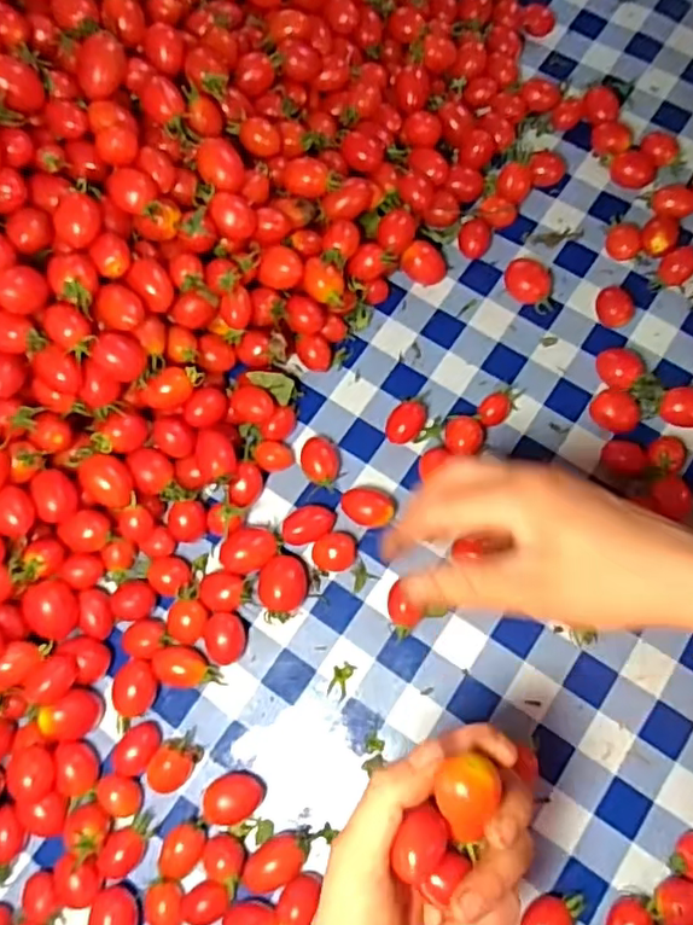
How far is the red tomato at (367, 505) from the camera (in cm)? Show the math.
Opposite edges: (339, 507), (396, 507)
Actual size ≈ 3.5 cm
Size in pixels = 396 − 339 = 57 px
Focal length ≈ 710 px
Distance = focal length × actual size / size in pixels = 710 × 3.5 / 57 = 43.6 cm
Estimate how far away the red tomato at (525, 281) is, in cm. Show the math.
Opposite edges: (503, 281), (553, 281)
Actual size ≈ 3.4 cm
Size in pixels = 553 − 503 = 50 px
Distance = focal length × actual size / size in pixels = 710 × 3.4 / 50 = 48.3 cm
